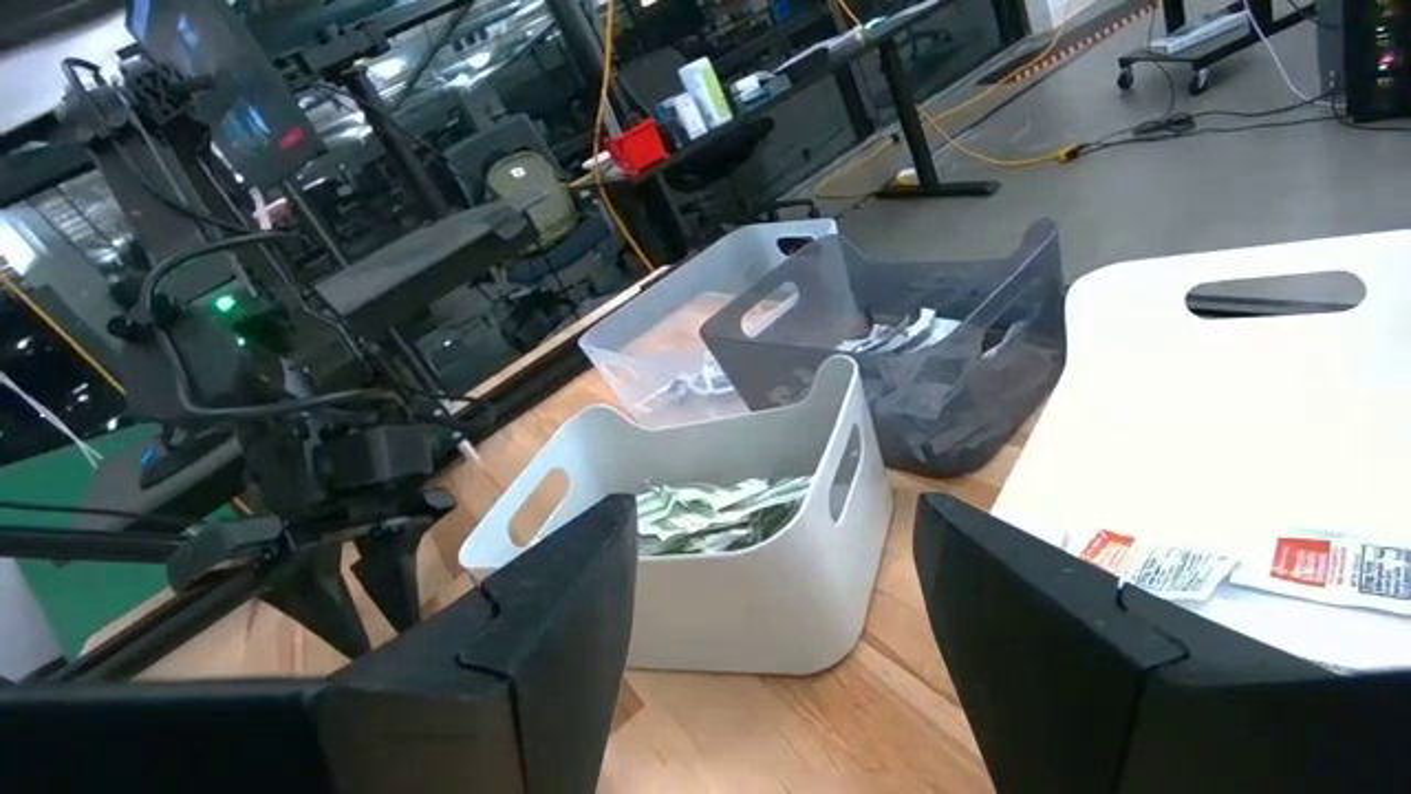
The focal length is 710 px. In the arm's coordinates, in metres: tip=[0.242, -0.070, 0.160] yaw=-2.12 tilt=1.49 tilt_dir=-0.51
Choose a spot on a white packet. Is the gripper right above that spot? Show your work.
White packet: at (1334, 570)
Spot straight below the gripper: below the picture
Gap right in the picture ≈ 0.136 m
Gap up in the picture ≈ 0.100 m
Picture right, in the arm's axes = (cos(yaw), sin(yaw)) = (cos(-2.12), sin(-2.12)) = (-0.522, -0.853)
Picture up, in the arm's axes = (-sin(yaw), cos(yaw)) = (0.853, -0.522)
Move = gap right × picture right + gap up × picture up = 0.136 × (-0.522, -0.853) + 0.100 × (0.853, -0.522) = (0.014, -0.168) m
New position = tip + move = (0.242, -0.070) + (0.014, -0.168) = (0.256, -0.238) m
Length of the move = √(0.014² + (-0.168)²) = 0.169 m
Lined up (within 0.02 m)? 0.169 ≥ 0.02, so no
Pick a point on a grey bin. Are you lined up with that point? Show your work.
Grey bin: at (957, 389)
Spot straight below the gripper: below the picture
Gap right in the picture ≈ 0.058 m
Gap up in the picture ≈ 0.234 m
Picture right, in the arm's axes = (cos(yaw), sin(yaw)) = (cos(-2.12), sin(-2.12)) = (-0.522, -0.853)
Picture up, in the arm's axes = (-sin(yaw), cos(yaw)) = (0.853, -0.522)
Move = gap right × picture right + gap up × picture up = 0.058 × (-0.522, -0.853) + 0.234 × (0.853, -0.522) = (0.169, -0.172) m
New position = tip + move = (0.242, -0.070) + (0.169, -0.172) = (0.411, -0.242) m
Length of the move = √(0.169² + (-0.172)²) = 0.241 m
Lined up (within 0.02 m)? 0.241 ≥ 0.02, so no
